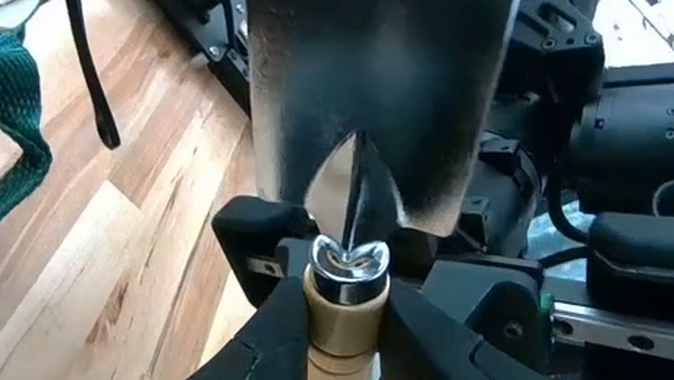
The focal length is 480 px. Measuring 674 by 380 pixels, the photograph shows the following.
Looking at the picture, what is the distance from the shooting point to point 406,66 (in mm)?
79

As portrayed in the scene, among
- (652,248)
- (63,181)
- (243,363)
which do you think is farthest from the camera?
(63,181)

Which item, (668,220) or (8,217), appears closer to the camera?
(668,220)

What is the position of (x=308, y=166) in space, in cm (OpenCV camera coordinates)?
(-0.6, -0.4, 8.9)

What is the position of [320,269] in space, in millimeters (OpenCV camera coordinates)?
(-3, 15, 88)

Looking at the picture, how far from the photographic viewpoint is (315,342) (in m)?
0.091

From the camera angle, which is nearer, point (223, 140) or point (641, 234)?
point (641, 234)

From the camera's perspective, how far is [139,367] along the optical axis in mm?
292

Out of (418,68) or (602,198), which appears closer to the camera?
(418,68)

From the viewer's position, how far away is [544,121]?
0.216 m

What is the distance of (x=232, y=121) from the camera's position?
49.4 cm

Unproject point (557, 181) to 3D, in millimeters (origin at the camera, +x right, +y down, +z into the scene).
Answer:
(93, -3, 209)

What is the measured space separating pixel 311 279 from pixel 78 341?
0.237 meters

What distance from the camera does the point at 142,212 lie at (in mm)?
342

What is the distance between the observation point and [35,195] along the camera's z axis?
271 millimetres

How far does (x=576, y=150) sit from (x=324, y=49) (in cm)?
15.6

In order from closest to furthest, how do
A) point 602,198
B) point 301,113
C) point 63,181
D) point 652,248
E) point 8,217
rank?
1. point 301,113
2. point 652,248
3. point 602,198
4. point 8,217
5. point 63,181

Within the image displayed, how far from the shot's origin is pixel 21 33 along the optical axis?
13.5cm

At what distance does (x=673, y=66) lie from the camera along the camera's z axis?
19.9cm

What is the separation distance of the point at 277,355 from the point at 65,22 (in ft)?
1.199

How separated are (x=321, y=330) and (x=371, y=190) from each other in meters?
0.029
